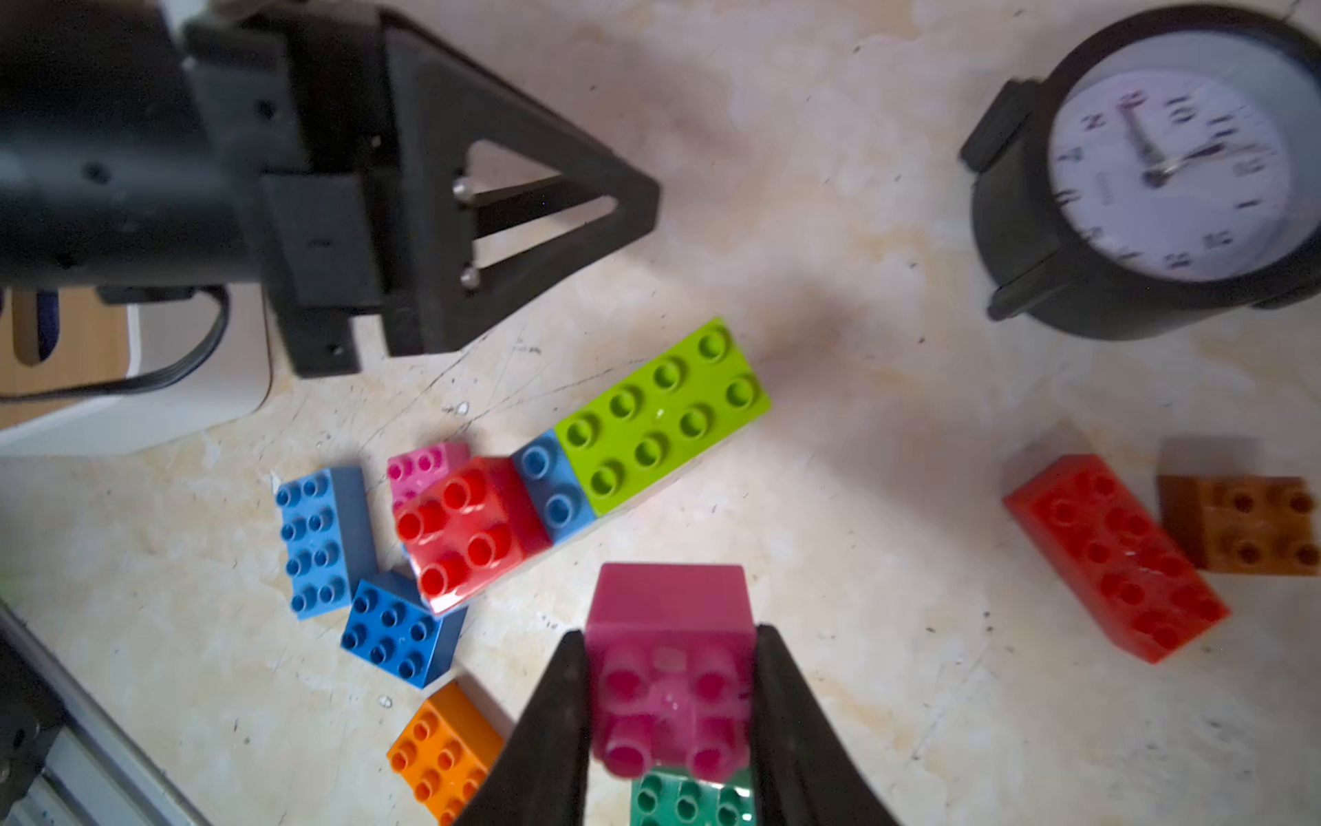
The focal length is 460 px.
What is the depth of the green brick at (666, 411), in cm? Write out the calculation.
True size: about 6.0 cm
Edges: (575, 471), (747, 360)
Size in the image = sqrt((747 - 575)^2 + (471 - 360)^2) = 205 px
Distance = focal length * true size / size in the image = 460 * 6.0 / 205 = 13.5 cm
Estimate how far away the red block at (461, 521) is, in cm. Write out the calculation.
True size: about 3.1 cm
Edges: (437, 483), (498, 578)
Size in the image = sqrt((498 - 437)^2 + (578 - 483)^2) = 113 px
Distance = focal length * true size / size in the image = 460 * 3.1 / 113 = 12.6 cm
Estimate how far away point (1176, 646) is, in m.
0.16
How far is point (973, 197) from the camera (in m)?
0.21
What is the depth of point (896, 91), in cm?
22.0
